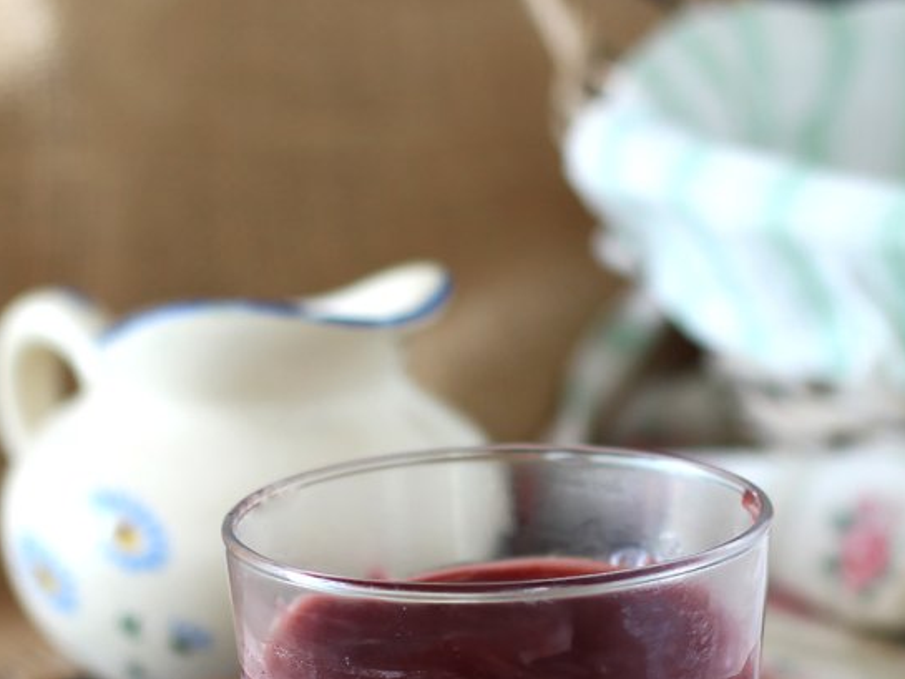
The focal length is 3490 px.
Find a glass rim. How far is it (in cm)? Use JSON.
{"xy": [500, 588], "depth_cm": 51.5}
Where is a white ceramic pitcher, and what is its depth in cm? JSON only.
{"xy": [181, 452], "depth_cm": 68.8}
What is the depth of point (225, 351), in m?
0.678
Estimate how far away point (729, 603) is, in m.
0.537
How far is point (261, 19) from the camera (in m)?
0.895
